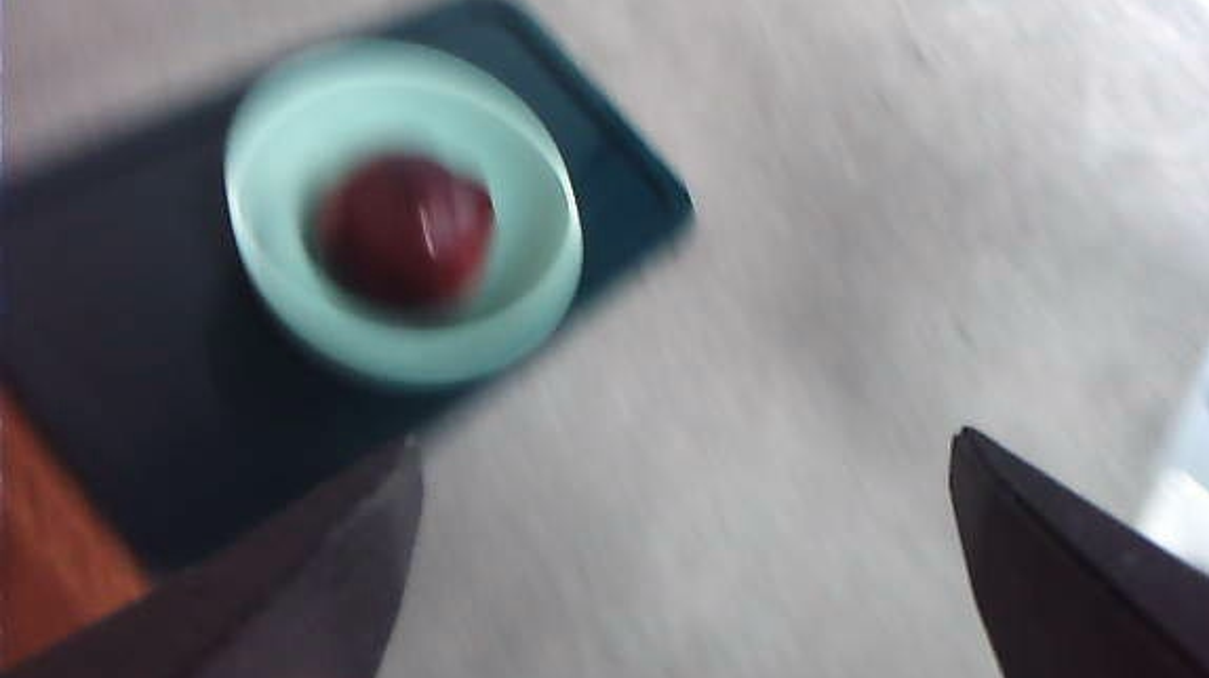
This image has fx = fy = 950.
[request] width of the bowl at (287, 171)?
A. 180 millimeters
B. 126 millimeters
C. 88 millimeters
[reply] B. 126 millimeters
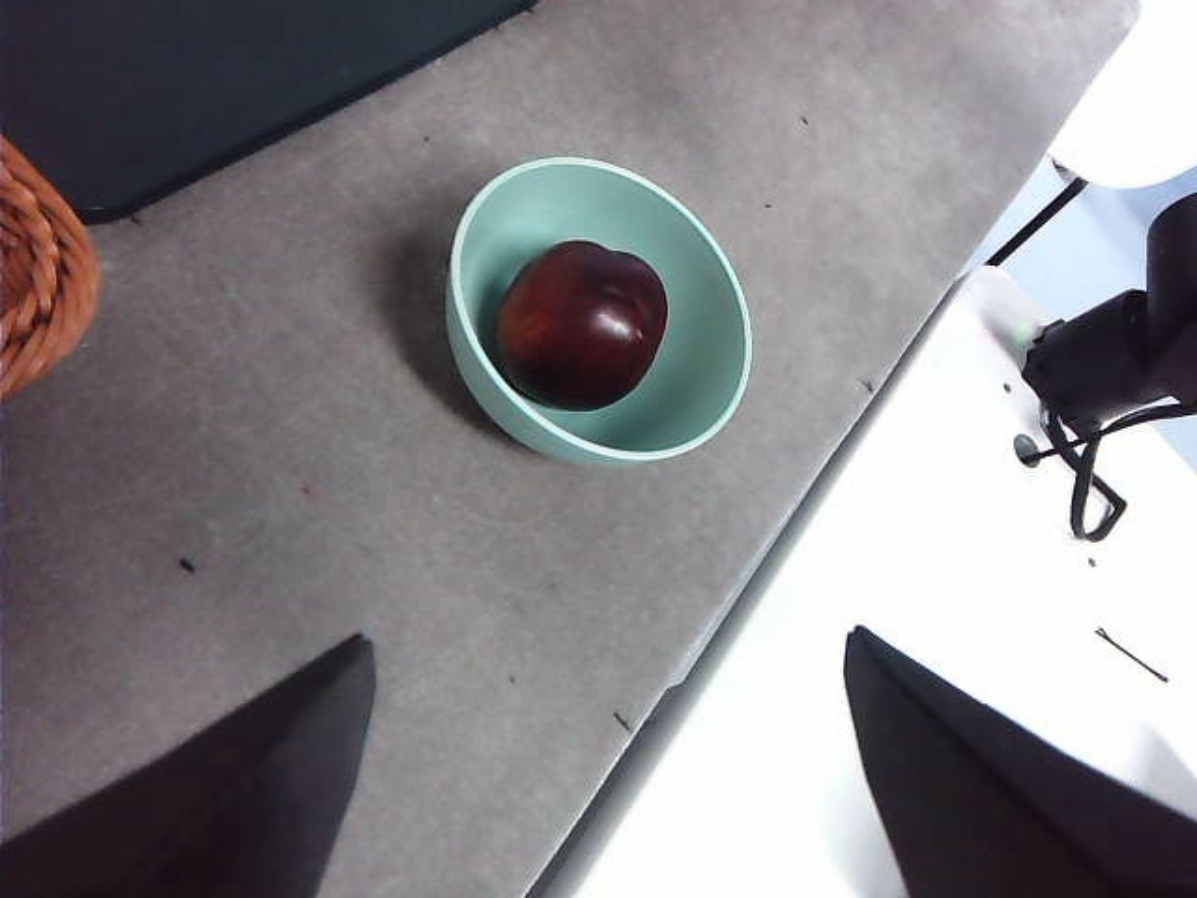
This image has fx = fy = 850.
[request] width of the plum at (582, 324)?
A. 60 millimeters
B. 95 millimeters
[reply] A. 60 millimeters
